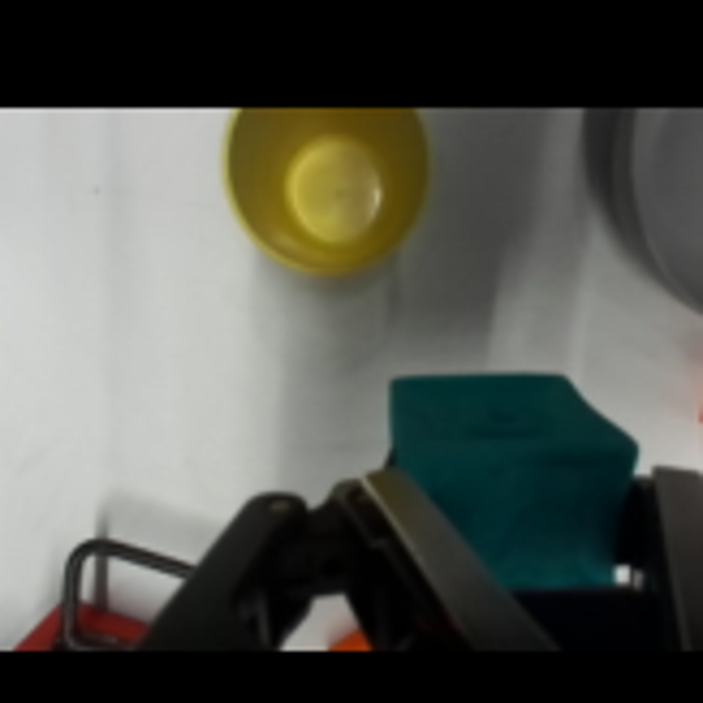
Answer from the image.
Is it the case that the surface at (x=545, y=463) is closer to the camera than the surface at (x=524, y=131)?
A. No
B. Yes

B

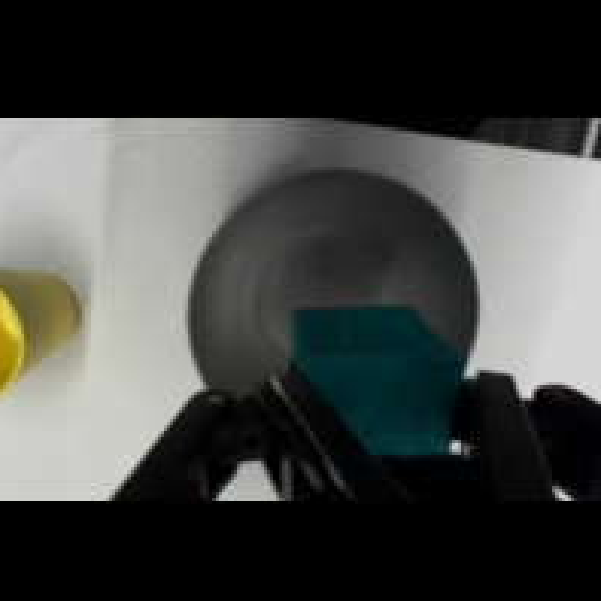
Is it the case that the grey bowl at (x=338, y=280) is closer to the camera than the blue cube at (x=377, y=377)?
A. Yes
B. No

B

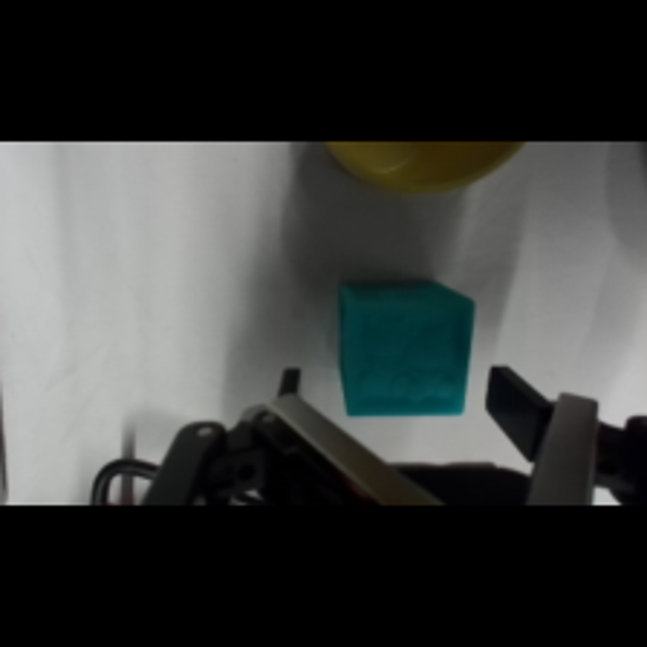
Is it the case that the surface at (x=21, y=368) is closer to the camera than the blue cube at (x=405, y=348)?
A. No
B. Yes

A

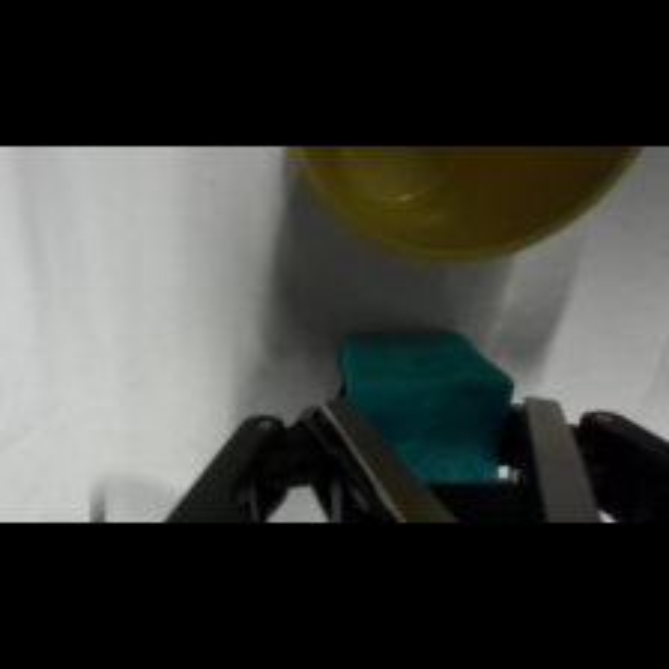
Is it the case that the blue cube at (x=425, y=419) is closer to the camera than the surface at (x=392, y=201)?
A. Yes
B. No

A

